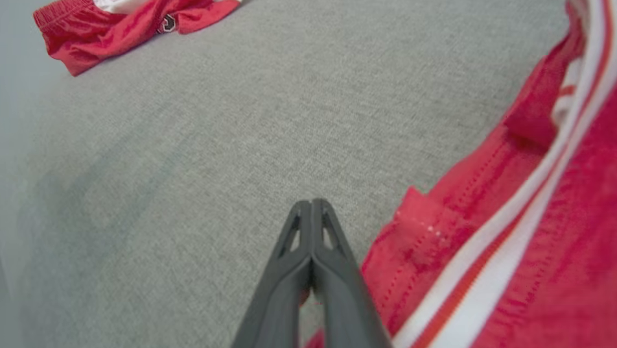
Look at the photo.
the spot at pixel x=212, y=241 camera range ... 14.3 centimetres
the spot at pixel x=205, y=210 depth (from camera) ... 15.5 centimetres
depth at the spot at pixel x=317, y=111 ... 17.0 centimetres
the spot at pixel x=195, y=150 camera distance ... 18.4 centimetres
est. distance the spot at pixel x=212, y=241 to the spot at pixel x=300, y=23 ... 17.3 centimetres
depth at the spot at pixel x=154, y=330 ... 13.0 centimetres
